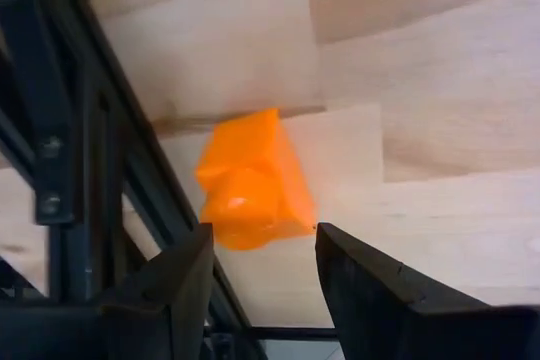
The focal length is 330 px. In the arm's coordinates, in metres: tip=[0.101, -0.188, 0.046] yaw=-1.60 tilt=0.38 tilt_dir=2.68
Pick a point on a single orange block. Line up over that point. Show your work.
Single orange block: pixel (251, 193)
Where the gripper would land: (269, 225)
Gap right in the picture: about -0.008 m
Gap up in the picture: about 0.010 m
Picture right, in the arm's axes = (cos(yaw), sin(yaw)) = (cos(-1.60), sin(-1.60)) = (-0.029, -1.000)
Picture up, in the arm's axes = (-sin(yaw), cos(yaw)) = (1.000, -0.029)
Move = gap right * picture right + gap up * picture up = -0.008 * (-0.029, -1.000) + 0.010 * (1.000, -0.029) = (0.010, 0.008) m
Goal = tip + move = (0.101, -0.188) + (0.010, 0.008) = (0.111, -0.180) m
Length of the move = sqrt(0.010^2 + 0.008^2) = 0.013 m
Already lined up (within 0.02 m)? 0.013 < 0.02, so yes
